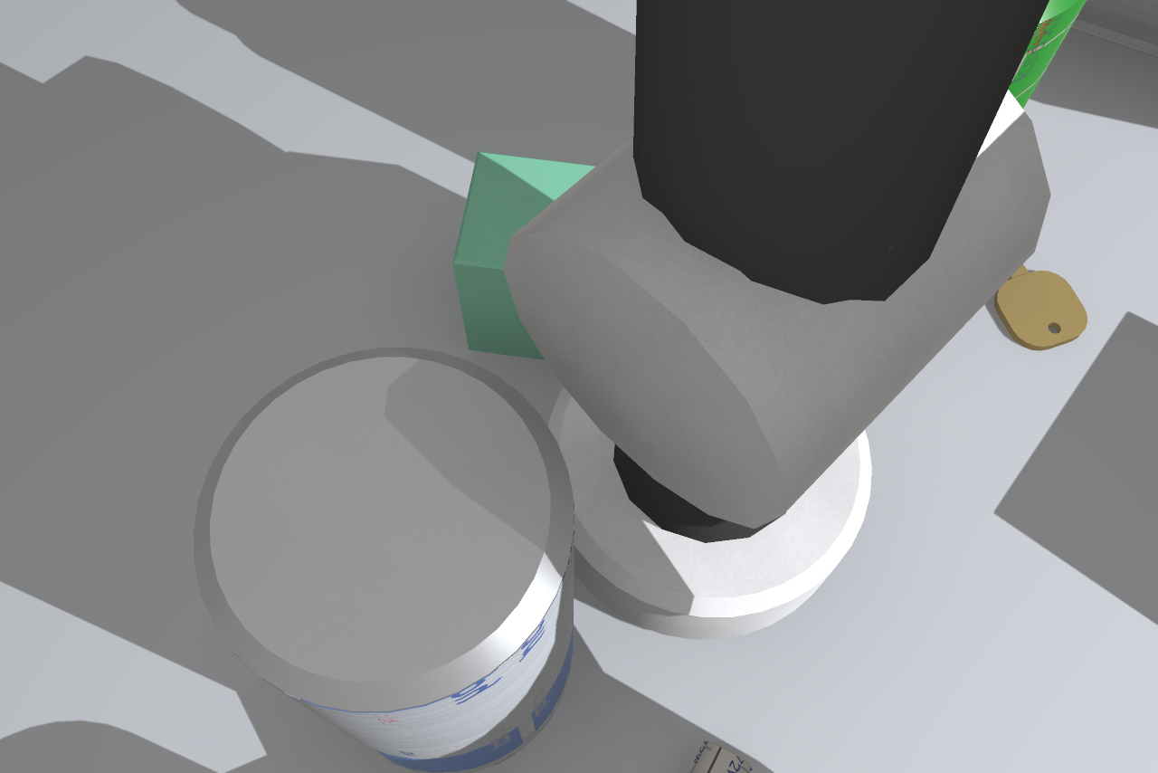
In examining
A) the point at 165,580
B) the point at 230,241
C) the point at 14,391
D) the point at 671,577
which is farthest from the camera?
the point at 230,241

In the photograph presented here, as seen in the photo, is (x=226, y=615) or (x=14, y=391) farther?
(x=14, y=391)

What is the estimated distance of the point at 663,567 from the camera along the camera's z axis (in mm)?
268

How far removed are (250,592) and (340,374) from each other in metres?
0.04

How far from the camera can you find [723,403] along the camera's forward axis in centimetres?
16.2

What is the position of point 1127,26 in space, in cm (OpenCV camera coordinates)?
(19.1, -12.5, 37.2)

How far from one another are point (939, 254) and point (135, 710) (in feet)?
0.78

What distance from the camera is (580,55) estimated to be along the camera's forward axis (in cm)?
38.2

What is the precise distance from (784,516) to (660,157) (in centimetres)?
14.5

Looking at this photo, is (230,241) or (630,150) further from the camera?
(230,241)

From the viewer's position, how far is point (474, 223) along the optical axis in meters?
0.29

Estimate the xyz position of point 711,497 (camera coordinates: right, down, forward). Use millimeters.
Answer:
(24, 20, 194)

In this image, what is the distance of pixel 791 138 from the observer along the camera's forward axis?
12.9 centimetres

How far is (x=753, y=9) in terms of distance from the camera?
0.379 feet

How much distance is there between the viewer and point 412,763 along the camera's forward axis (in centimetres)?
25.0

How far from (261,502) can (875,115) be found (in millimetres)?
118

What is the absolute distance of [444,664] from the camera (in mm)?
172
